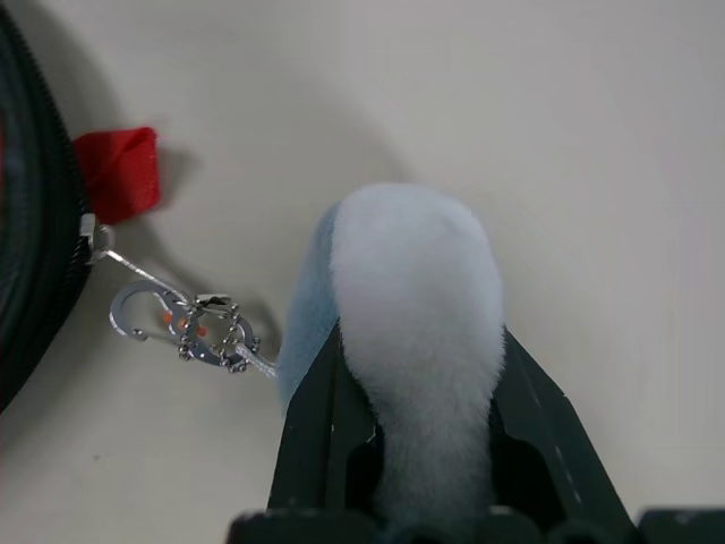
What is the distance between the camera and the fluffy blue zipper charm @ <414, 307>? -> around 6.8 cm
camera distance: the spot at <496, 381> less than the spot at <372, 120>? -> yep
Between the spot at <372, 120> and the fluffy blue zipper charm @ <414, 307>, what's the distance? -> around 10.6 cm
